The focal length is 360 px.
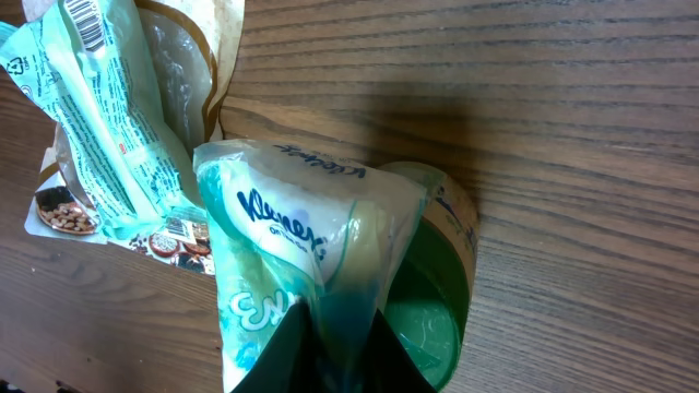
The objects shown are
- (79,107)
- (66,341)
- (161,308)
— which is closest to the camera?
(79,107)

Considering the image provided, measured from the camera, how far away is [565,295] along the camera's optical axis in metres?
0.17

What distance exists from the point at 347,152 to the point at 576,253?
11.6 cm

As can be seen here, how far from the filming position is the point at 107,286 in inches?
12.42

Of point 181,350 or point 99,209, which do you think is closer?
point 99,209

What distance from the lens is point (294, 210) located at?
0.270ft

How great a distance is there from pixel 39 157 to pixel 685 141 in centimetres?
41.2

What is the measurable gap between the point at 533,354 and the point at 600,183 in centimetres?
9.4

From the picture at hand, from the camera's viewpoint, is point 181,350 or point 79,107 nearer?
point 79,107

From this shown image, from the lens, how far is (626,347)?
16.2 centimetres

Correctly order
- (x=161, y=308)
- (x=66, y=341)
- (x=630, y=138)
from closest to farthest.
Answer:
(x=630, y=138), (x=161, y=308), (x=66, y=341)

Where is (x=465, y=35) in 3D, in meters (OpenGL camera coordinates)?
(0.050, 0.066, -0.146)

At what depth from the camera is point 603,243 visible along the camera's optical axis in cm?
15.2

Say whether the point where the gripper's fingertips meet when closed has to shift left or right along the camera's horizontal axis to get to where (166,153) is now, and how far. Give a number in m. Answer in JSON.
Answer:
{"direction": "left", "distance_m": 0.085}

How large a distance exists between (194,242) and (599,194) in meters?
0.21

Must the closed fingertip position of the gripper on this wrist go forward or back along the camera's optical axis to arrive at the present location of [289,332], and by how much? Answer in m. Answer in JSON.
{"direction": "back", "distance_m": 0.019}

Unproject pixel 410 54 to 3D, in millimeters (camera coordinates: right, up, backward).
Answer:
(28, 63, -157)

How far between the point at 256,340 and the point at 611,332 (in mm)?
162

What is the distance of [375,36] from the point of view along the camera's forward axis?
16.0 cm

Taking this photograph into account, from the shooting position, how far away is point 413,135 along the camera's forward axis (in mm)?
168

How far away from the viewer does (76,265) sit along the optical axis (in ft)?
1.06

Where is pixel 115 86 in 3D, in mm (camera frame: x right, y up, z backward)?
(-104, 49, -158)

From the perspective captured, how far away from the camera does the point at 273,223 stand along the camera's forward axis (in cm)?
8.6

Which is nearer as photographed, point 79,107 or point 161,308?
point 79,107

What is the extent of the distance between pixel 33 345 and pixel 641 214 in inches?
23.33

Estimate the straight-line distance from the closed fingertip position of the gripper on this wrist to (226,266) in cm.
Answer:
3.7

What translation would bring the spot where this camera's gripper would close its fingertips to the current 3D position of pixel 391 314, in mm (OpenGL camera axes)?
(13, 0, -6)
